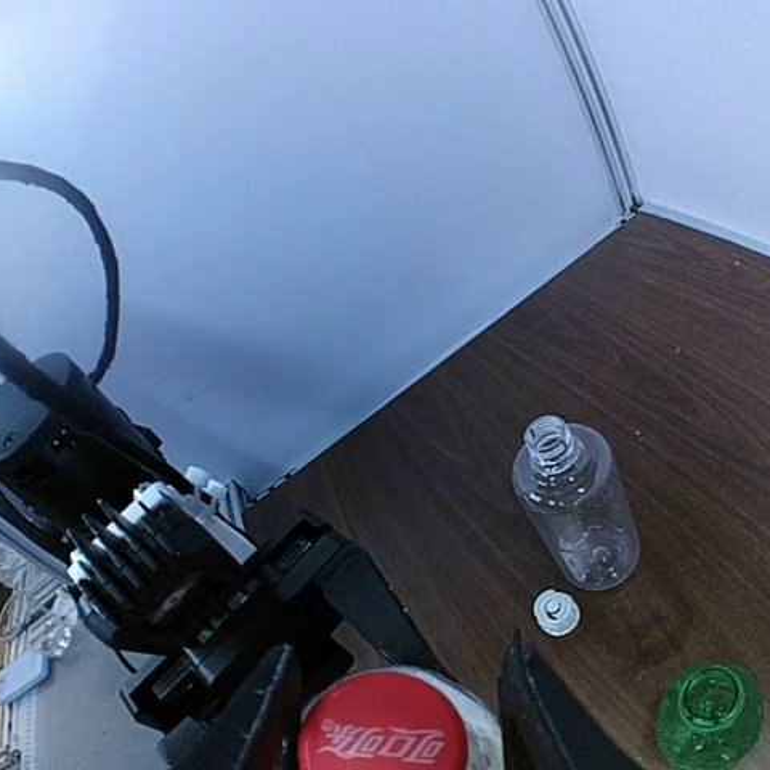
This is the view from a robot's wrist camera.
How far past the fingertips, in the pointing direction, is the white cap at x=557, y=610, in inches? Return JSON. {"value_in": 8.4}
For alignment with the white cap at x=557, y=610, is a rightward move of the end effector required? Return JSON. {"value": true}
